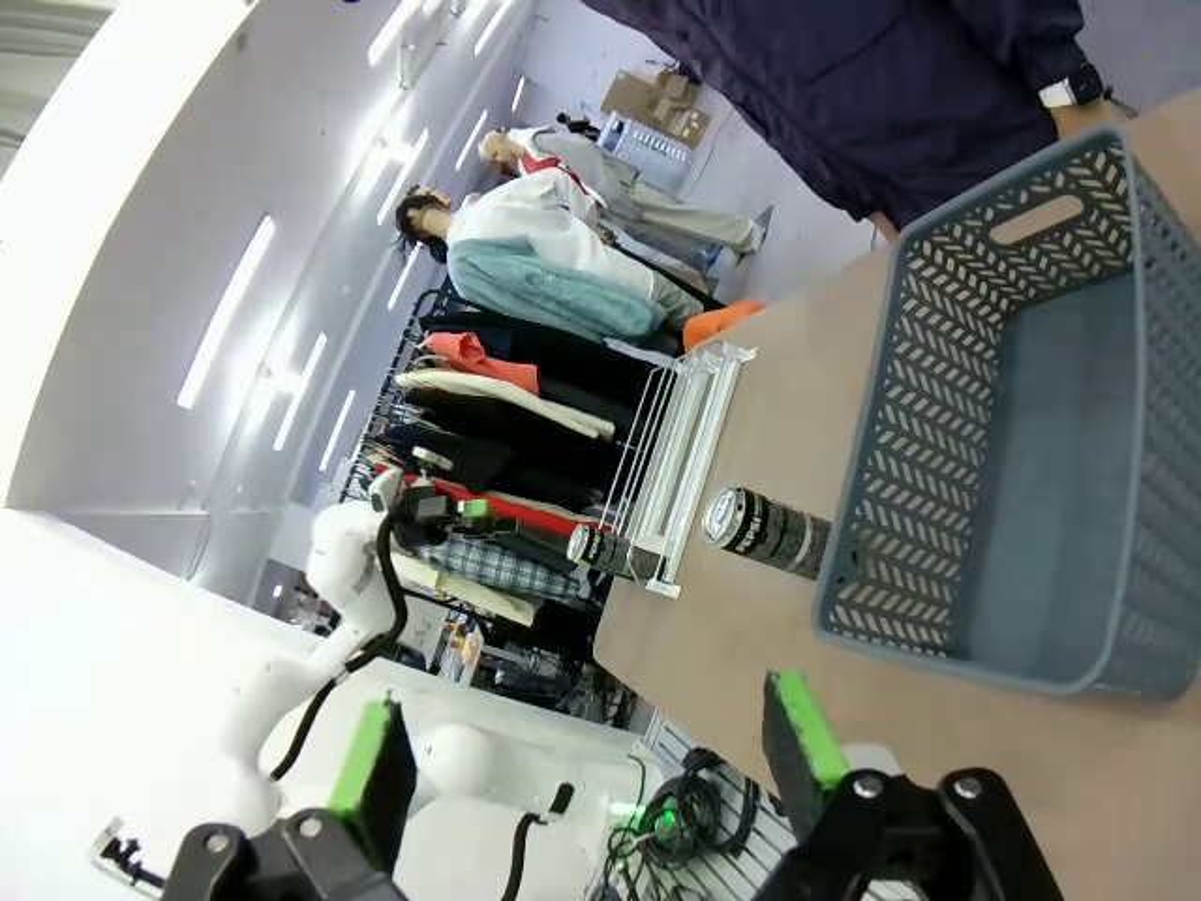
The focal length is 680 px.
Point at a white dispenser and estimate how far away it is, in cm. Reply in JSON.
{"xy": [678, 451], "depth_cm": 108.9}
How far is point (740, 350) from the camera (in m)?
0.995
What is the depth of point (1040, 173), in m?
0.337
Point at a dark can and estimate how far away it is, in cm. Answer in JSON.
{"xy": [764, 530], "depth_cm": 55.9}
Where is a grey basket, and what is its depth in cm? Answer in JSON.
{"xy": [939, 413], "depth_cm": 43.6}
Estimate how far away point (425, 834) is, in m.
1.179
